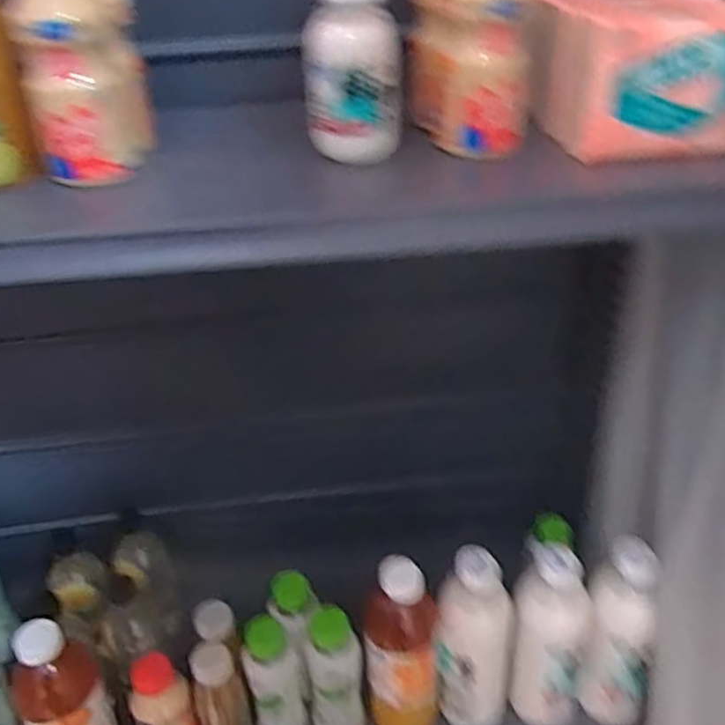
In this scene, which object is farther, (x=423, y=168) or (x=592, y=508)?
(x=592, y=508)

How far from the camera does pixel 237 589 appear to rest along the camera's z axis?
112.2 centimetres

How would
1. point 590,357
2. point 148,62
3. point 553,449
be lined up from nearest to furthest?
point 148,62
point 590,357
point 553,449

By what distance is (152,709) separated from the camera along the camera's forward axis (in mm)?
756

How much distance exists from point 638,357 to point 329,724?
574 mm

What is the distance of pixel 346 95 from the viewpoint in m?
0.49

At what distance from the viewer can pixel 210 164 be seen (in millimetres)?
537

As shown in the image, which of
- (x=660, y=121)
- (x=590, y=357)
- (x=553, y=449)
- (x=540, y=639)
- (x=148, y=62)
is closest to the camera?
(x=660, y=121)

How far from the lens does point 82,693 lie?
0.72 m

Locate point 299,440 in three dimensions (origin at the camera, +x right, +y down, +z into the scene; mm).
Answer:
(-84, 104, 954)

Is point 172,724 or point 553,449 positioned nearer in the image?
point 172,724

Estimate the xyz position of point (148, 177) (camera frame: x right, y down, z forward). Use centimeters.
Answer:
(-15.7, -13.6, 51.1)

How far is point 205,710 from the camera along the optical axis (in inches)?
32.27

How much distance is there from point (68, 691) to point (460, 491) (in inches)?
22.42

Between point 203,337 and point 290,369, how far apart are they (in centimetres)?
11.8

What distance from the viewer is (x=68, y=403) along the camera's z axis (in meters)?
0.88

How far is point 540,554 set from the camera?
76.2 cm

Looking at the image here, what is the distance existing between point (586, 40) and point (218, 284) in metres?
0.48

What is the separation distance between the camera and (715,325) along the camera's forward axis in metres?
0.64

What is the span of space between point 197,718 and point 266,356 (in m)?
0.42

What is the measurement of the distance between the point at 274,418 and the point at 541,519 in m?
0.39

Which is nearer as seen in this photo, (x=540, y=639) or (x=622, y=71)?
(x=622, y=71)

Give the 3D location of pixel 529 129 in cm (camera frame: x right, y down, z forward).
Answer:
(12.4, -17.3, 51.3)
